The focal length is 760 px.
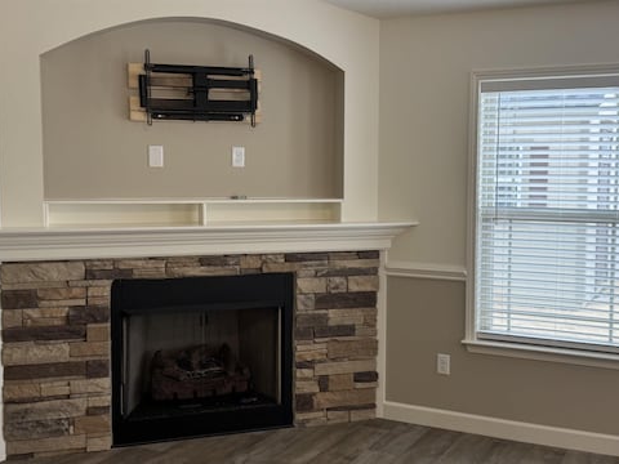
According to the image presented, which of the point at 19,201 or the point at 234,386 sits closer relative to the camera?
the point at 19,201

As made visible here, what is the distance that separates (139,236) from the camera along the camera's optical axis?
3833mm

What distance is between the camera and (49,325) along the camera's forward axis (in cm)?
381

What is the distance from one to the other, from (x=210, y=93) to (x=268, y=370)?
5.28 feet

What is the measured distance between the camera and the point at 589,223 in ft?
12.7

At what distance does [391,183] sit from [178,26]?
1.46 metres

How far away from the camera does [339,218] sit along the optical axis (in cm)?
434

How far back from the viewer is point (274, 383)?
14.4 ft

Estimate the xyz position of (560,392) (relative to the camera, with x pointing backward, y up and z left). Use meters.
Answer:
(-3.98, -0.85, -1.33)

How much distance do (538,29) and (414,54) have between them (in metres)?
0.70

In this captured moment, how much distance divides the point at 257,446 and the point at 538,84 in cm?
241

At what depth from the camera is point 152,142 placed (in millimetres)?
4107

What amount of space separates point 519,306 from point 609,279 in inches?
19.8

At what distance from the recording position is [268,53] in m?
4.29

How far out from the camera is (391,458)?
3.85m

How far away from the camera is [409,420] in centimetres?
439

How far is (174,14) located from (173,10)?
0.06 feet

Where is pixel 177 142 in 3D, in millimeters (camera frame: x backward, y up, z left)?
(-4151, 485, 714)

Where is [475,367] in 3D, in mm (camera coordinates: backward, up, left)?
(-4204, -761, -927)
